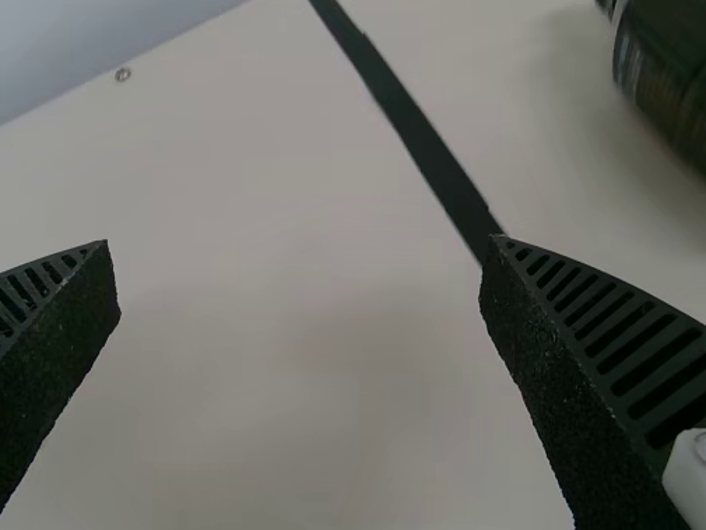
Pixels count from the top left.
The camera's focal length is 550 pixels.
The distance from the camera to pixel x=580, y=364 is 8.1 centimetres.
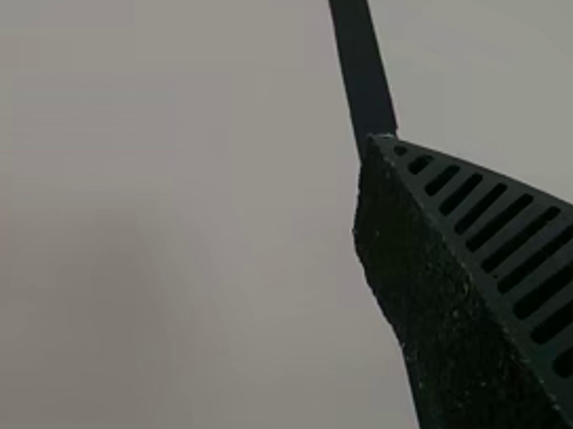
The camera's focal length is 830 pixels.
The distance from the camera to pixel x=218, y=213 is 33.4 centimetres.
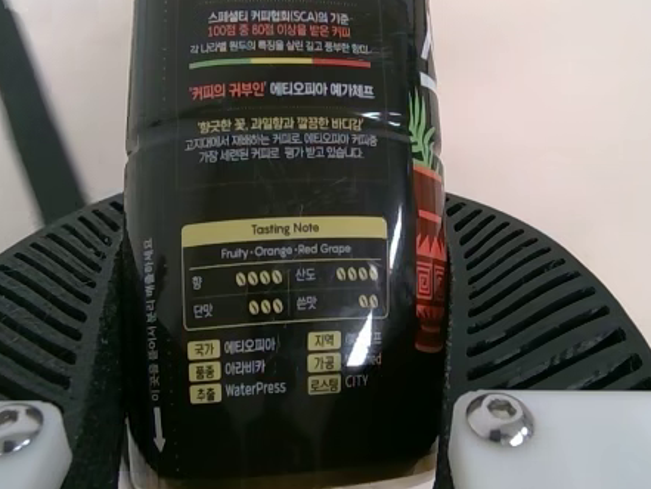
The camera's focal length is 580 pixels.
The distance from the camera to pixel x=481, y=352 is 8.3 centimetres.
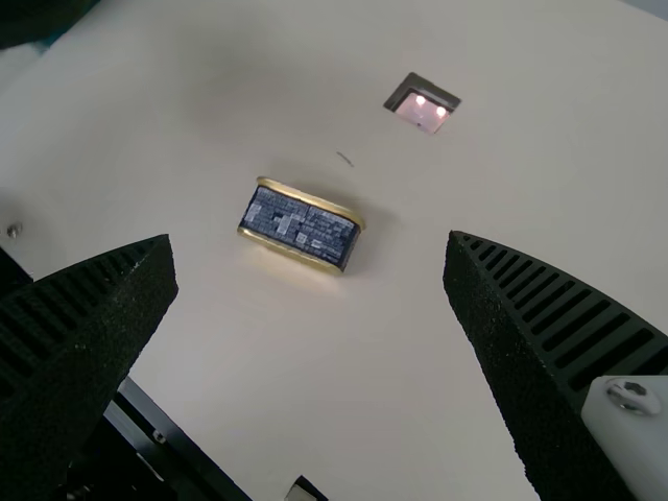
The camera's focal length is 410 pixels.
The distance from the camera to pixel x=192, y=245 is 39.3 centimetres.
